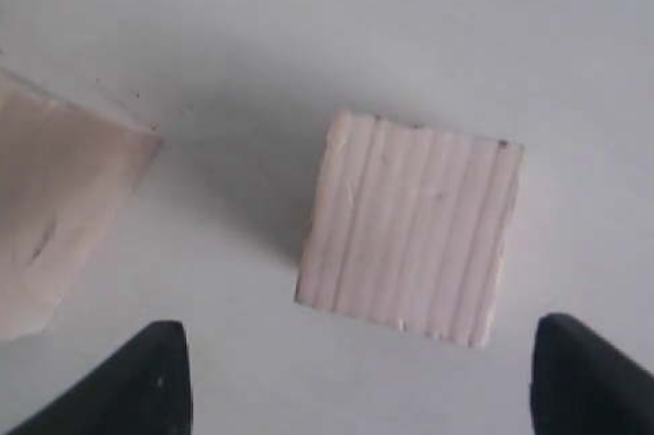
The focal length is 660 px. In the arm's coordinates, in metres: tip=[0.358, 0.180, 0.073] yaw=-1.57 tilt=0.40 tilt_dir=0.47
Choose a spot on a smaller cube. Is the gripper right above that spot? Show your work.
Smaller cube: pixel (412, 226)
Where the gripper would land: (389, 322)
Offset right in the image ≈ 0.006 m
Offset up in the image ≈ 0.024 m
Image right, in the arm's axes = (cos(yaw), sin(yaw)) = (cos(-1.57), sin(-1.57)) = (0.001, -1.000)
Image up, in the arm's axes = (-sin(yaw), cos(yaw)) = (1.000, 0.001)
Move = offset right * image right + offset up * image up = 0.006 * (0.001, -1.000) + 0.024 * (1.000, 0.001) = (0.024, -0.006) m
New position = tip + move = (0.358, 0.180) + (0.024, -0.006) = (0.382, 0.174) m
Length of the move = sqrt(0.024^2 + (-0.006)^2) = 0.025 m
Lined up (within 0.02 m)? 0.025 >= 0.02, so no
